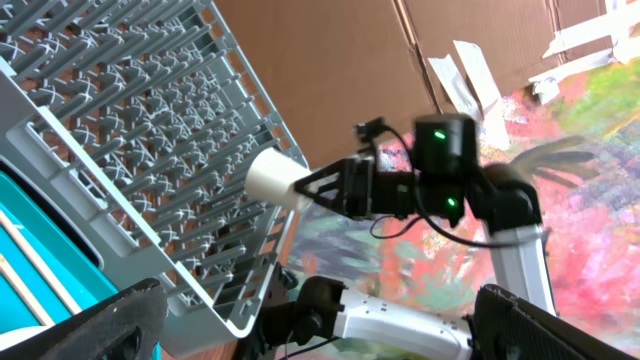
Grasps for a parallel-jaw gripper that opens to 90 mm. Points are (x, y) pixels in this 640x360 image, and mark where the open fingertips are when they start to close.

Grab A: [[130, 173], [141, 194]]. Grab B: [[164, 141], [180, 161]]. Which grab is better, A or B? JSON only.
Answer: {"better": "A", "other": "slips"}

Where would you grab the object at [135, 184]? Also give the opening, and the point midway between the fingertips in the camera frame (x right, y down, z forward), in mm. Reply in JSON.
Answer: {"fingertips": [[156, 155], [171, 173]], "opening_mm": 33, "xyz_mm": [-236, -25, 490]}

